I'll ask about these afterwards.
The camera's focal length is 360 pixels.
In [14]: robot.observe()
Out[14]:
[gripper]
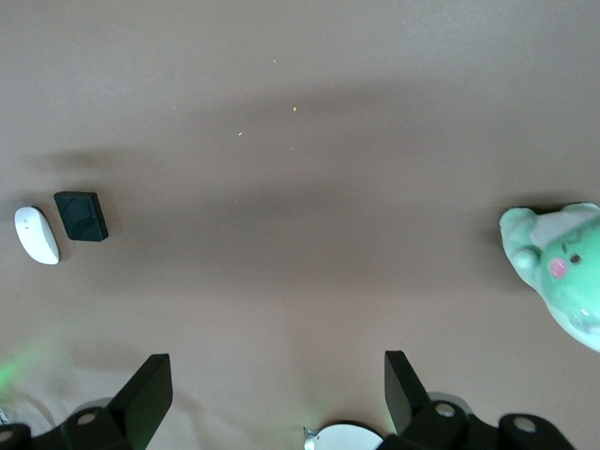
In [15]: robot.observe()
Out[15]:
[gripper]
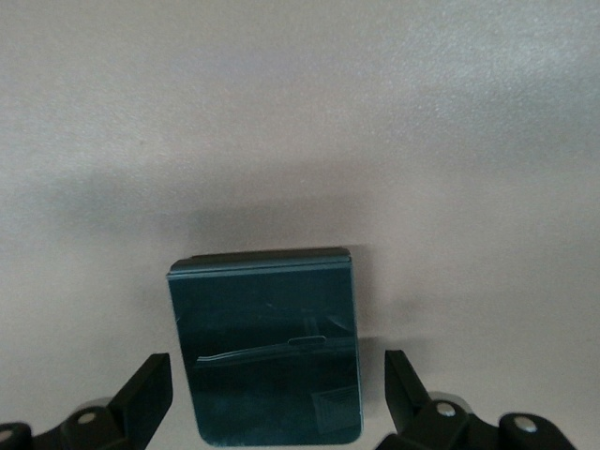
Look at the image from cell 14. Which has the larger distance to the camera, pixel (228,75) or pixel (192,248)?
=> Pixel (192,248)
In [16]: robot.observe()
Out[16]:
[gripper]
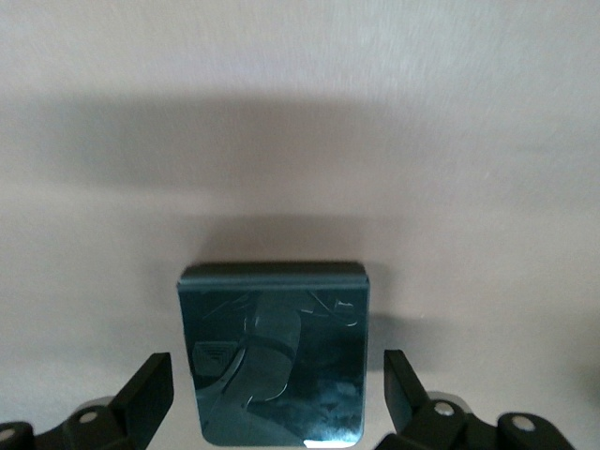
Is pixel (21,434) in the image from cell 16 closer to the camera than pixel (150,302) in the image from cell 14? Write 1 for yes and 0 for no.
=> 1
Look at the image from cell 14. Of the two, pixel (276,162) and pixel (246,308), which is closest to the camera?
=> Pixel (276,162)
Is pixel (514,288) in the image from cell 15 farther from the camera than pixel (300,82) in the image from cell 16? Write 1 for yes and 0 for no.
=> 1
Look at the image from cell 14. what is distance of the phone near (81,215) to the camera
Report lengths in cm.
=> 58.3 cm
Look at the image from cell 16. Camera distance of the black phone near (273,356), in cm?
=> 13.3 cm
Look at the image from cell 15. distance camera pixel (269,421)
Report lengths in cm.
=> 14.4 cm
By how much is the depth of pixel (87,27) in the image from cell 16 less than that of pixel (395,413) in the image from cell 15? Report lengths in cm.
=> 2.1 cm
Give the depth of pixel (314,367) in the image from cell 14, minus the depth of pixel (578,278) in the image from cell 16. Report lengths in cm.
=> 49.3 cm
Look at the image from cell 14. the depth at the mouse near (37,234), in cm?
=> 62.9 cm
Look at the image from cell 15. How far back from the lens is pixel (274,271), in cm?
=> 12.8 cm
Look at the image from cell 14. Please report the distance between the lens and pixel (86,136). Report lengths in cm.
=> 53.9 cm
